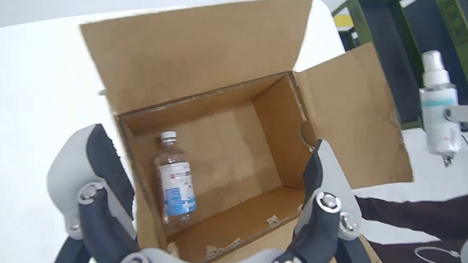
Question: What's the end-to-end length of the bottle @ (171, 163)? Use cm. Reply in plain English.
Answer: A ruler laid along the bottle @ (171, 163) would read about 19.9cm.

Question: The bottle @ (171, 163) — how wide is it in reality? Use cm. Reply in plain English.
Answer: Edge to edge, the bottle @ (171, 163) spans 6.0cm.

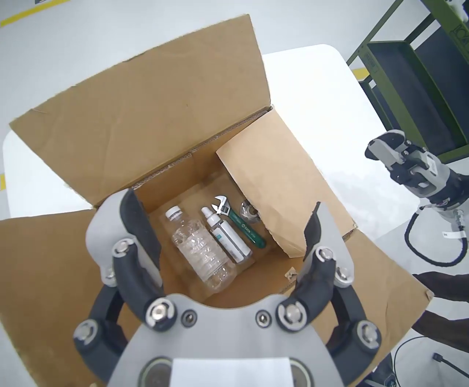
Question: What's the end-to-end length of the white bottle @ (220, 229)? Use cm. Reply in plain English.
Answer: A ruler laid along the white bottle @ (220, 229) would read about 13.5cm.

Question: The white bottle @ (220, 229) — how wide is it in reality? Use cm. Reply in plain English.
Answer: Edge to edge, the white bottle @ (220, 229) spans 3.7cm.

